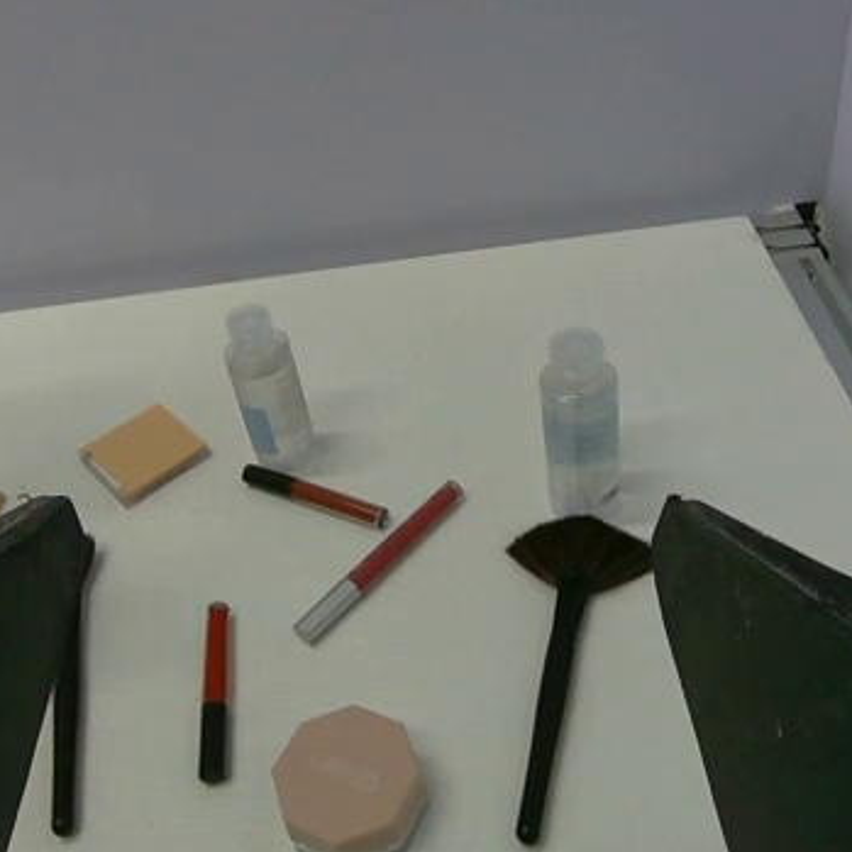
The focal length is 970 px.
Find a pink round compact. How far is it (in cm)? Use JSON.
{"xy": [350, 775], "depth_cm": 42.0}
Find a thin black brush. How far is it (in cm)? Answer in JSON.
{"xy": [577, 555], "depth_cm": 51.9}
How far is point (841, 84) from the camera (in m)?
0.718
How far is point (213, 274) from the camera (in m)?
0.859
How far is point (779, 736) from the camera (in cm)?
10.3
